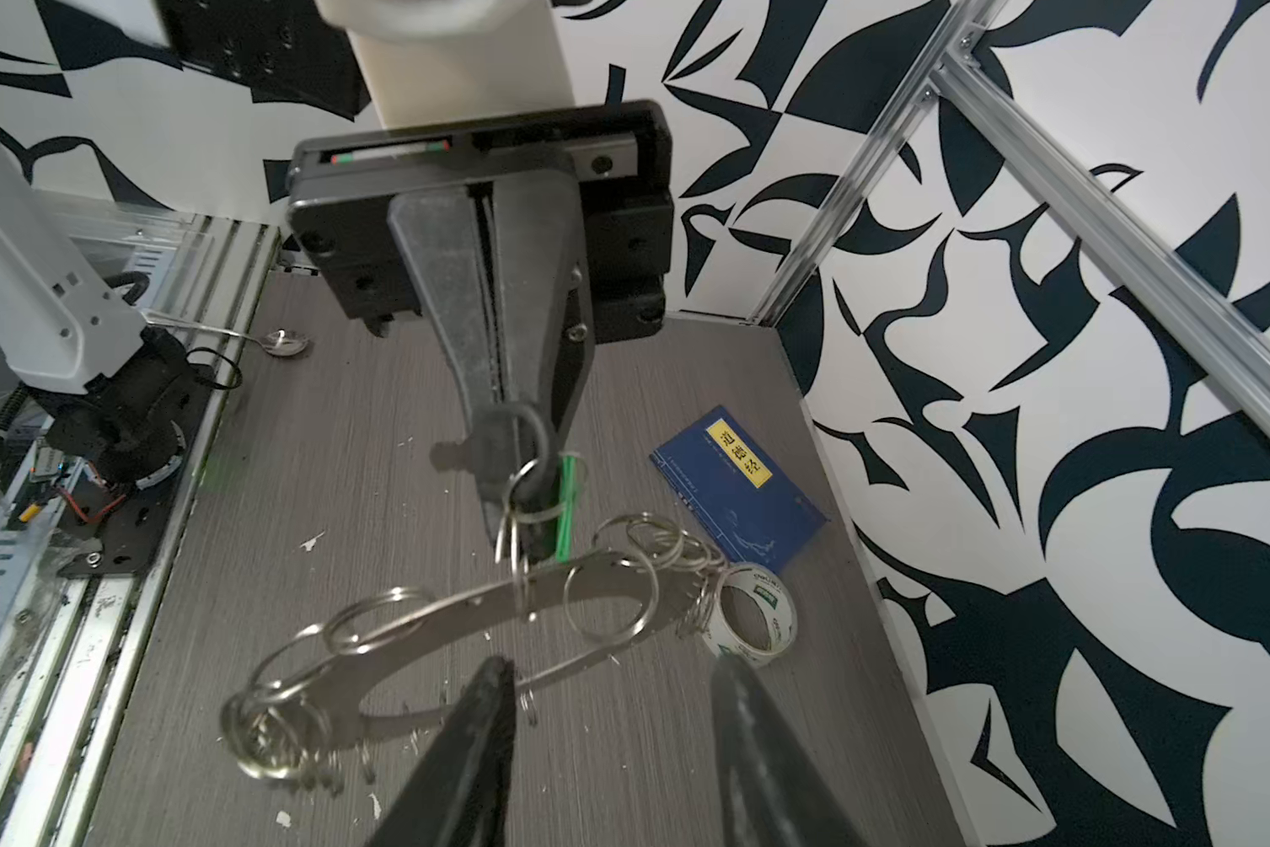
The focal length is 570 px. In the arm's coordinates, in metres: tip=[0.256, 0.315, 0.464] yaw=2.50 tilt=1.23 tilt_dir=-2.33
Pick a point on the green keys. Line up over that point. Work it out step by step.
Green keys: pixel (567, 501)
Spot straight below the gripper: below the image
Error right in the image ≈ -0.006 m
Error up in the image ≈ 0.038 m
Image right, in the arm's axes = (cos(yaw), sin(yaw)) = (cos(2.50), sin(2.50)) = (-0.801, 0.598)
Image up, in the arm's axes = (-sin(yaw), cos(yaw)) = (-0.598, -0.801)
Move = error right × image right + error up × image up = -0.006 × (-0.801, 0.598) + 0.038 × (-0.598, -0.801) = (-0.018, -0.034) m
New position = tip + move = (0.256, 0.315) + (-0.018, -0.034) = (0.238, 0.281) m
Distance to move = √((-0.018)² + (-0.034)²) = 0.038 m
Lined up before moving (within 0.02 m)? 0.038 ≥ 0.02, so no
